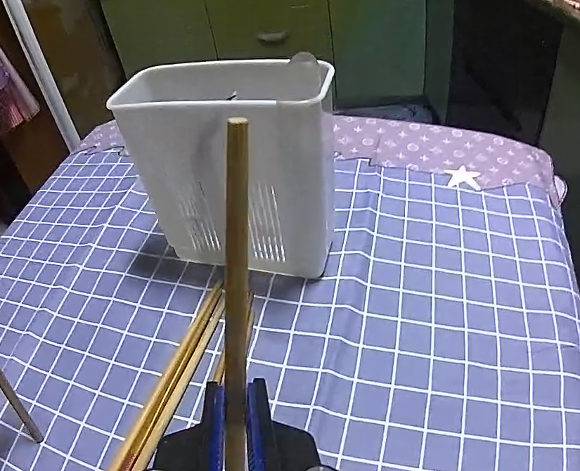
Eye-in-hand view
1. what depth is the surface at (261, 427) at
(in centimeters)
9.4
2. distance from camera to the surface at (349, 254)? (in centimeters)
35.8
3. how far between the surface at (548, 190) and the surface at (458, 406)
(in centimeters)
27.8
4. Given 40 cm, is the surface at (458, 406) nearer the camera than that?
Yes
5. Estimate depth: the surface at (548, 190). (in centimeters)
40.9
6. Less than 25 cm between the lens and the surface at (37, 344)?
No
